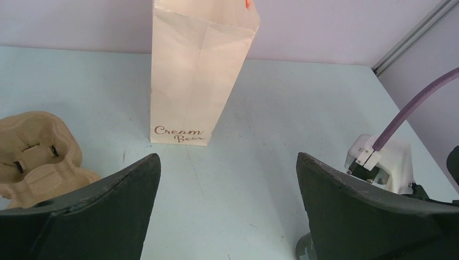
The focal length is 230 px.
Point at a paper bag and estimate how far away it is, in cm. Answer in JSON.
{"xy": [204, 29], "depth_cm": 26.0}
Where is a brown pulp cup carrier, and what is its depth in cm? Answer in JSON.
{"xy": [42, 173], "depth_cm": 29.6}
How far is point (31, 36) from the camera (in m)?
0.469
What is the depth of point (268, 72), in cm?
64.7
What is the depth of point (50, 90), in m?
0.444
